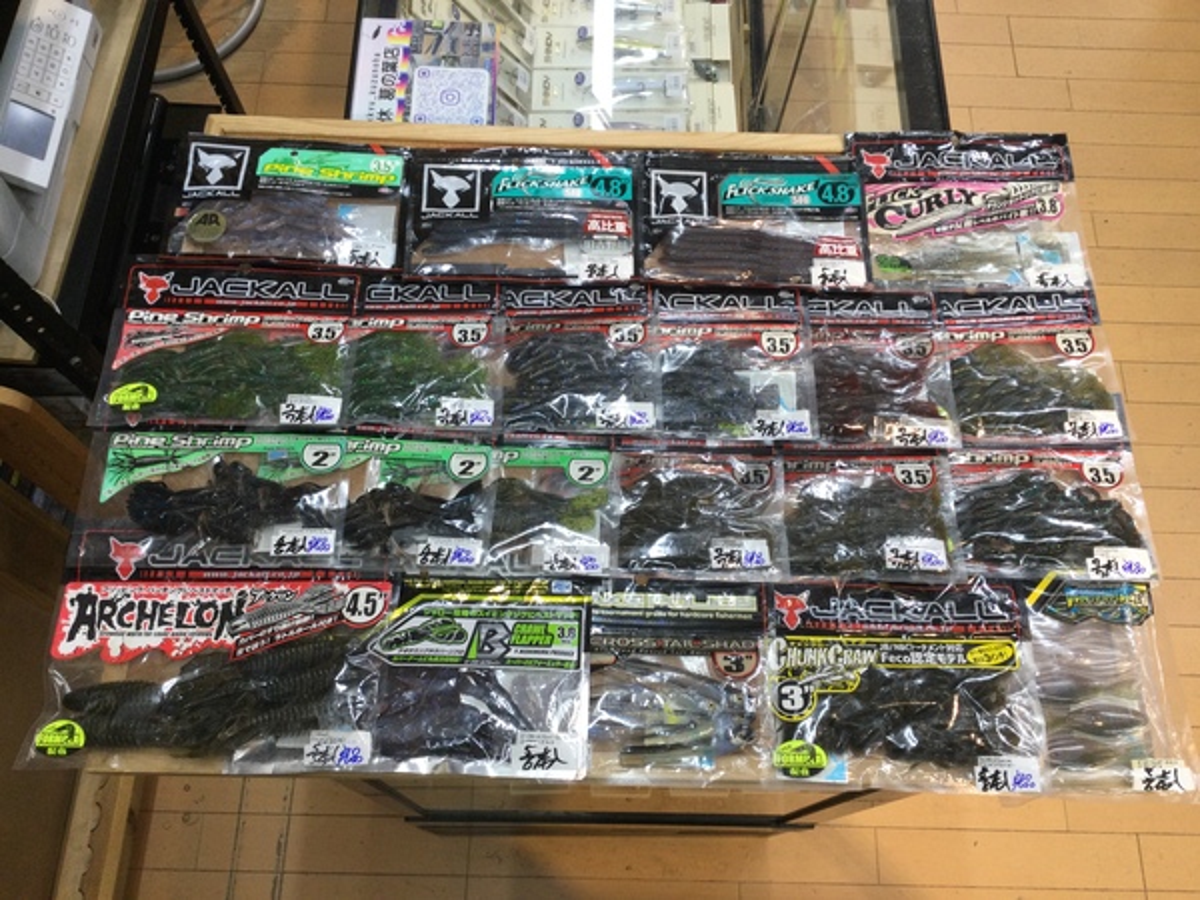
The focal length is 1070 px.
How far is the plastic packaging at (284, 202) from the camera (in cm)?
77.3
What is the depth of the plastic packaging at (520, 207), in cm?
77.3
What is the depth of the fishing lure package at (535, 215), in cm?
77.3
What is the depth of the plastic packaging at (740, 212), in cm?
77.5
